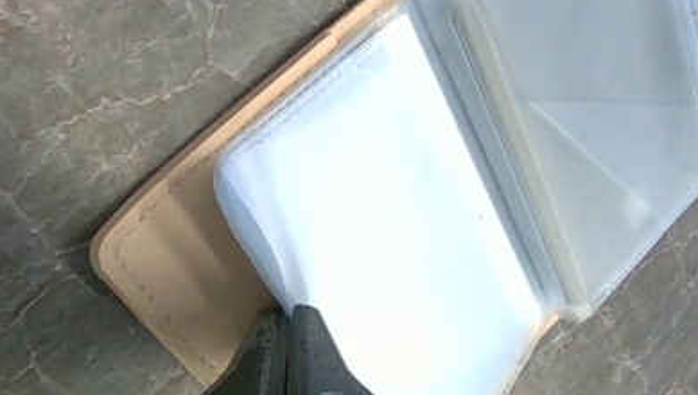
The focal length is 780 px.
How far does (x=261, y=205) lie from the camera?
5.50 inches

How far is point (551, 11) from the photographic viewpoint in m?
0.163

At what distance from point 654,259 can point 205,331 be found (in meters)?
0.142

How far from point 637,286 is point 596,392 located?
0.033 meters

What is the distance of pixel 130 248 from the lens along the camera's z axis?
0.130m

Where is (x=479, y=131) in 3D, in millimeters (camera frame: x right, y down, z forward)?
(27, -14, 165)

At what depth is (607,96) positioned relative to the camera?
7.03 inches

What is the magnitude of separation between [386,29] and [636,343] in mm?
140

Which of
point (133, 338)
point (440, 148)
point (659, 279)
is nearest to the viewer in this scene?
point (133, 338)

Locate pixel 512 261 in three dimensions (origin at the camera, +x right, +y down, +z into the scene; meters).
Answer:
(0.037, 0.015, 0.182)

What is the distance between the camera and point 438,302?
0.560 ft

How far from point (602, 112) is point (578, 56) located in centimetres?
1.6

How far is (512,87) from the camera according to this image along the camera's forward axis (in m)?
0.162

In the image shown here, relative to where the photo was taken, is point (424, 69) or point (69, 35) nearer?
point (69, 35)

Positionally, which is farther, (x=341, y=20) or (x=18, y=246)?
(x=341, y=20)

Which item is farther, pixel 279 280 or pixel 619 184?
pixel 619 184

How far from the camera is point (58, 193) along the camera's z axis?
0.397 ft

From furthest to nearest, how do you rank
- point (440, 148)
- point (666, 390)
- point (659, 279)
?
point (666, 390)
point (659, 279)
point (440, 148)

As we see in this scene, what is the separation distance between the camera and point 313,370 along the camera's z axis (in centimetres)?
10.7

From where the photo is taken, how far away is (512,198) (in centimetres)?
17.4

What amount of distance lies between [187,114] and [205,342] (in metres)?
0.043

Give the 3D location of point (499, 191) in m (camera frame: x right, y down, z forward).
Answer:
(0.033, -0.001, 0.174)

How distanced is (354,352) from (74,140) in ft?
0.238
